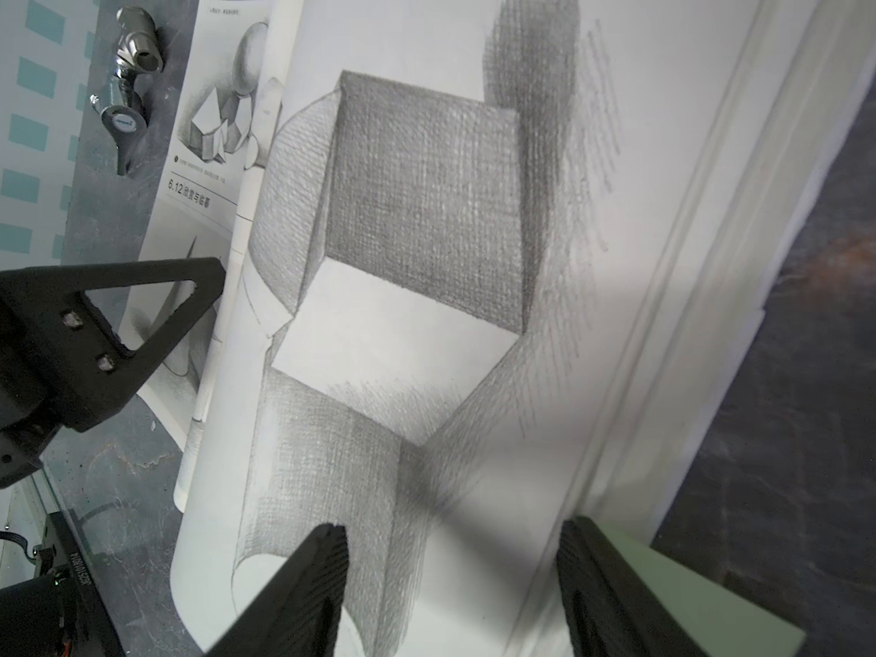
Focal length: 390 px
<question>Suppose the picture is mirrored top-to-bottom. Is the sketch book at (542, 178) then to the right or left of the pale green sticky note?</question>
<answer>left</answer>
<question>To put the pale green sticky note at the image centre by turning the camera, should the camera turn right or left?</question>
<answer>right</answer>
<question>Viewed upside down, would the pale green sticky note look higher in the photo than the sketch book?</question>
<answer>yes</answer>
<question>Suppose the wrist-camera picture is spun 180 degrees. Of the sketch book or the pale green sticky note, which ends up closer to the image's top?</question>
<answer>the pale green sticky note</answer>
